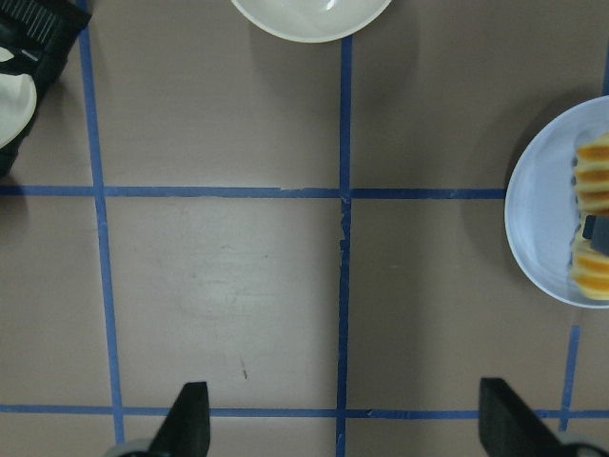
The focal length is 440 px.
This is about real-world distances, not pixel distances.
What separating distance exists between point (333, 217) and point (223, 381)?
0.694ft

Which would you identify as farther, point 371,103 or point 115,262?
point 115,262

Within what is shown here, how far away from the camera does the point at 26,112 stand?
0.372m

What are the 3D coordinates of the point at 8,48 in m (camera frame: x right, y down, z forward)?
(-0.259, -0.158, 0.380)

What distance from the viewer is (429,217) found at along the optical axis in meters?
0.436

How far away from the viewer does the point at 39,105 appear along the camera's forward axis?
0.404m

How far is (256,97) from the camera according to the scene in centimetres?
41.4

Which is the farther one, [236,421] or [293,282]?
[236,421]

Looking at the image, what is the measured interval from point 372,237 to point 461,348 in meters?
0.154

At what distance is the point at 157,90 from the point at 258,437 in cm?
37.5

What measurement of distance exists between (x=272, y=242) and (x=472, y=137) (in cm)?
21.8

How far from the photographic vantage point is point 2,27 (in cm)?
37.9

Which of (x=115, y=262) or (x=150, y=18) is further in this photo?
(x=115, y=262)

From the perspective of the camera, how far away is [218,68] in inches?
16.13

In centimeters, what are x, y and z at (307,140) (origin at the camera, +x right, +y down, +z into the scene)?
(0.1, -8.6, 42.2)

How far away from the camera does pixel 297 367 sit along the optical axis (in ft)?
1.534

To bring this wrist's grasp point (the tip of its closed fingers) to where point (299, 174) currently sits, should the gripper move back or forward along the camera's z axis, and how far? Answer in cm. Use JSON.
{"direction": "forward", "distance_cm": 26.8}

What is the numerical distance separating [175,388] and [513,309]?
365 millimetres

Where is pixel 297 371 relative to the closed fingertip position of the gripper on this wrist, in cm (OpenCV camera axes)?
(-2.3, 9.3, 30.8)

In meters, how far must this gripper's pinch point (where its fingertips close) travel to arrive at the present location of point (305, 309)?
0.296

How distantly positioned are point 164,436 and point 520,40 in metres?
0.435

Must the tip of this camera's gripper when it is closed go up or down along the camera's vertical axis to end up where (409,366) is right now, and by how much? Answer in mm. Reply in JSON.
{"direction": "down", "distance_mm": 86}

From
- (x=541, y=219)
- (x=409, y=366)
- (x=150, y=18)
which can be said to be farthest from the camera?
(x=409, y=366)

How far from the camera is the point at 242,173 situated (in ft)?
1.405

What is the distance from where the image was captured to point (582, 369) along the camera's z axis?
466 mm

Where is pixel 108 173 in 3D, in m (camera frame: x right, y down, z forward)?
(-0.193, -0.055, 0.429)

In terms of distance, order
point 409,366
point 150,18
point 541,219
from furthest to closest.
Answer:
point 409,366 > point 541,219 > point 150,18
